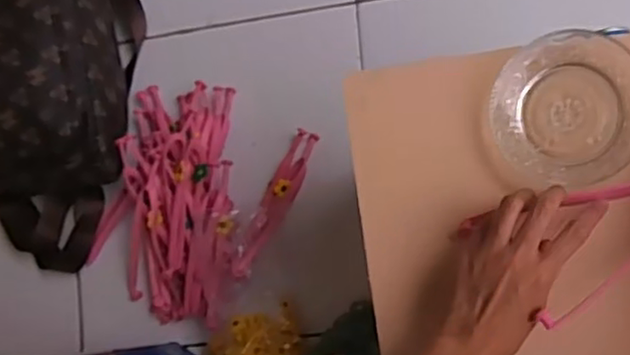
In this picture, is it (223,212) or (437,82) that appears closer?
(437,82)

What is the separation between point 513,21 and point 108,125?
49.3 centimetres

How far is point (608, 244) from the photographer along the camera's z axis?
0.44 metres

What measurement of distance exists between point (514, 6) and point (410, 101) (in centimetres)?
35.7

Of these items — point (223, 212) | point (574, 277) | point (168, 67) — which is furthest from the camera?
point (168, 67)

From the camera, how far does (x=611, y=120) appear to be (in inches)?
17.93

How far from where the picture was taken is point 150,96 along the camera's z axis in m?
0.87

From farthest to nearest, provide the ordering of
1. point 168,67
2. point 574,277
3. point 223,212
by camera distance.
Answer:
point 168,67 → point 223,212 → point 574,277

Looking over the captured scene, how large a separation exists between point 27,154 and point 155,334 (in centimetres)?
24.9

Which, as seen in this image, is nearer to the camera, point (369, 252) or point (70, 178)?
point (369, 252)

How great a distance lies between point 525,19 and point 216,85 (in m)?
0.39

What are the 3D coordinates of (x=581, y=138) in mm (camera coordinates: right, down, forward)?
(201, -30, 465)

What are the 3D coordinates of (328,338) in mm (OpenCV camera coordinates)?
(17, 181, 715)

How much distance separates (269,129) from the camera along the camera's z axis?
32.45 inches

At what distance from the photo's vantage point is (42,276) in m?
0.89

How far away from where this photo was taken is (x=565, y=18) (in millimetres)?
765

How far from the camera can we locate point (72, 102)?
77.9 centimetres

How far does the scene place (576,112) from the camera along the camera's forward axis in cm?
46.8

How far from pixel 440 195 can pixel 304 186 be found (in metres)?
0.29

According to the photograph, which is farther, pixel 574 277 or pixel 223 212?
pixel 223 212

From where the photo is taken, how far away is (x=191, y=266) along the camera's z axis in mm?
769

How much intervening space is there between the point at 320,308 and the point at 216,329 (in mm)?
123

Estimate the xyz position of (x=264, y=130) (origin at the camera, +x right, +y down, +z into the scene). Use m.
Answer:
(-0.055, -0.054, 0.827)
